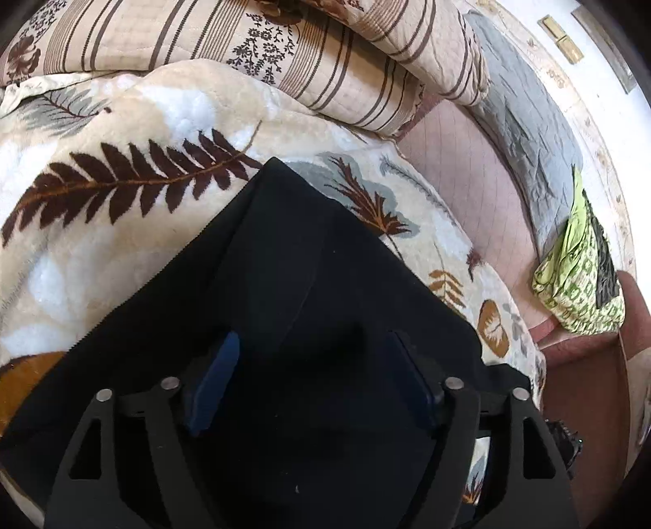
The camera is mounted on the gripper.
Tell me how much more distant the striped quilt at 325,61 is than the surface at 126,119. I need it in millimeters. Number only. 115
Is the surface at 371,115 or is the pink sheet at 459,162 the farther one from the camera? pink sheet at 459,162
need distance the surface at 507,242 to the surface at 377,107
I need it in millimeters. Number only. 432
